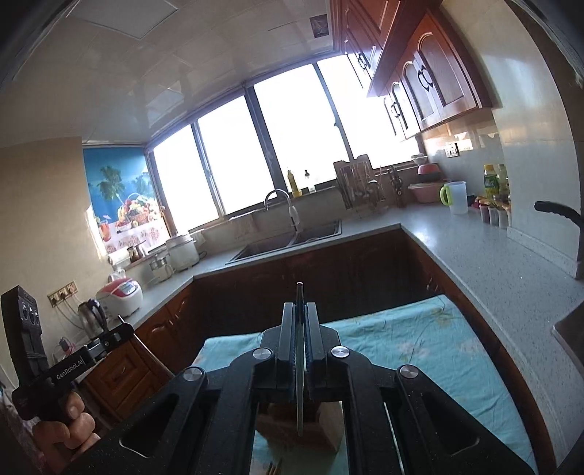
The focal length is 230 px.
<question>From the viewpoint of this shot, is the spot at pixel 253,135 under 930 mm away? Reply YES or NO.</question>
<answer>NO.</answer>
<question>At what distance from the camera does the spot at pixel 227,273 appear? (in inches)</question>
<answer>Somewhere near 57 in.</answer>
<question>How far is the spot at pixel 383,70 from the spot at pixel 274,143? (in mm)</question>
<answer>That's roughly 1157 mm.</answer>
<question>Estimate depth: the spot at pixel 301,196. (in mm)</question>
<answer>It's about 1725 mm away.</answer>
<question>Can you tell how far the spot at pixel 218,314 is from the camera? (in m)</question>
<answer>Depth: 1.57 m.</answer>
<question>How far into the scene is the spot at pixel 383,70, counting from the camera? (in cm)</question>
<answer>91 cm.</answer>
